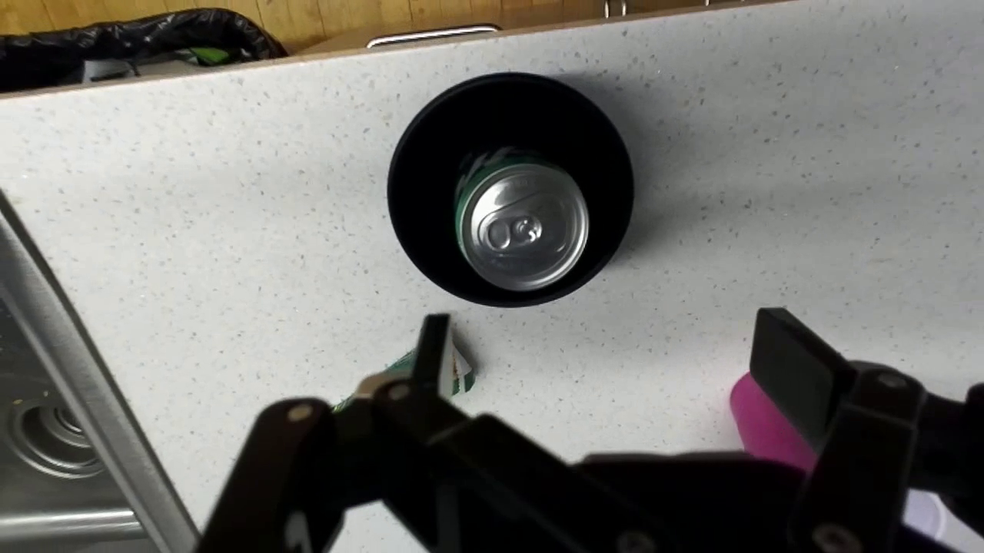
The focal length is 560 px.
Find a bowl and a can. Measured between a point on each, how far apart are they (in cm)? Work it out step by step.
Bowl: pixel (423, 177), depth ~ 29.6 cm
Can: pixel (525, 227), depth ~ 24.2 cm
Offset across the image ~ 6.0 cm
Depth offset = 29.6 - 24.2 = 5.4 cm
Total distance = sqrt(offset across the image**2 + depth offset**2) = sqrt(6.0**2 + 5.4**2) = 8.1 cm
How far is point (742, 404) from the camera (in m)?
0.404
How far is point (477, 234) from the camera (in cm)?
24.3
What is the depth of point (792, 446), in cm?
34.7
